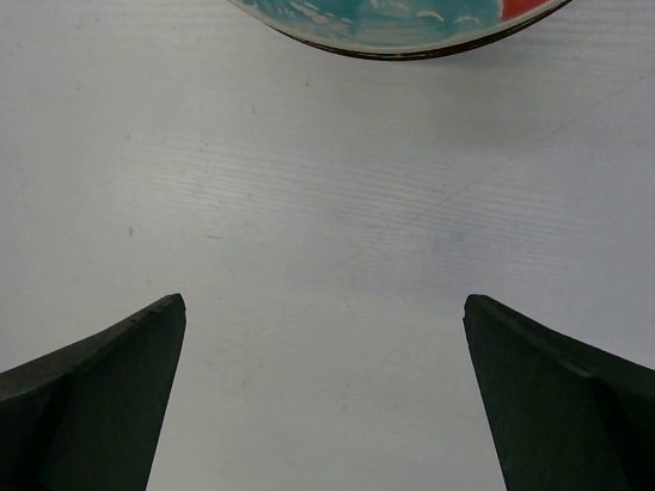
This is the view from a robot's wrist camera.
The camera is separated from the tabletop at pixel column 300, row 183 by 27.1 cm.
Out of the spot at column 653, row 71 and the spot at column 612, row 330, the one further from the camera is the spot at column 612, row 330.
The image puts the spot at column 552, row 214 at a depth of 24.1 cm.
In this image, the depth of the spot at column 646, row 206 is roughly 22.7 cm.
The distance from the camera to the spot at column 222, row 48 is 25.1 cm.
